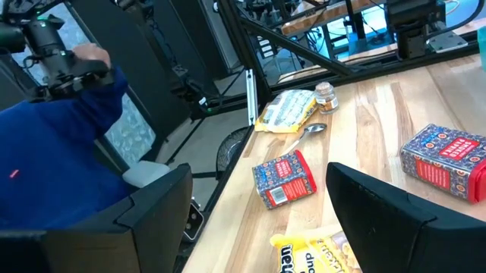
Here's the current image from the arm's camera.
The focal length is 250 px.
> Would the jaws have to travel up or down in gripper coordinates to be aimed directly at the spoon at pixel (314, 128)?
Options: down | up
down
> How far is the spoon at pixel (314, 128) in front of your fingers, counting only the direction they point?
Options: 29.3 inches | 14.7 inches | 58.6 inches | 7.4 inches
14.7 inches
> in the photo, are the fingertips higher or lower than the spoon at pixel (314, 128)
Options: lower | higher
lower
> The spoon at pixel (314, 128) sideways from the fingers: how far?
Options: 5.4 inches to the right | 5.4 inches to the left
5.4 inches to the right
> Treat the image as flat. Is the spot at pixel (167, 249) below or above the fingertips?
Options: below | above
below
